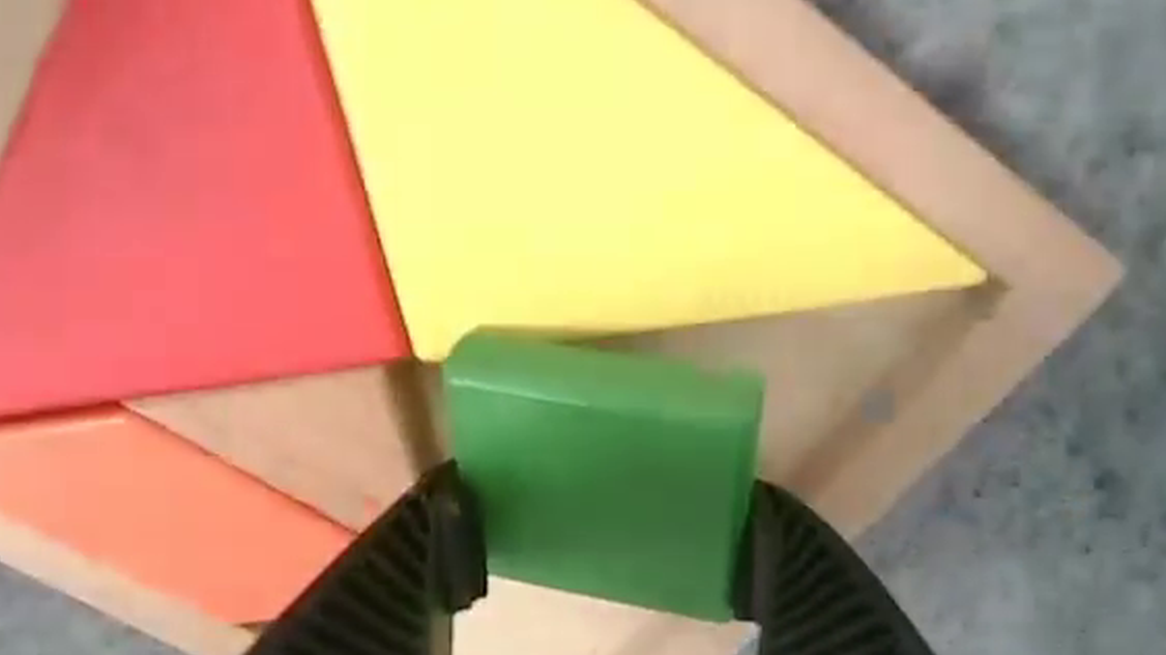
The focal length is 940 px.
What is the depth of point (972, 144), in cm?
10.3
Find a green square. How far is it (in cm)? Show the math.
Pixel: (609, 461)
Edge pixels: (454, 449), (748, 499)
Apparent size = sqrt((748 - 454)**2 + (499 - 449)**2) = 298 px
Actual size ~ 3.4 cm
Depth = focal length * actual size / apparent size = 940 * 3.4 / 298 = 10.7 cm
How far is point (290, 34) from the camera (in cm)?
9.7
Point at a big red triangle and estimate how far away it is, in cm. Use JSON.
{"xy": [170, 237], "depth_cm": 10.8}
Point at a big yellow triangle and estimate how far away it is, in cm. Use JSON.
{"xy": [572, 175], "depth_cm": 10.4}
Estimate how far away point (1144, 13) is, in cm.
10.4
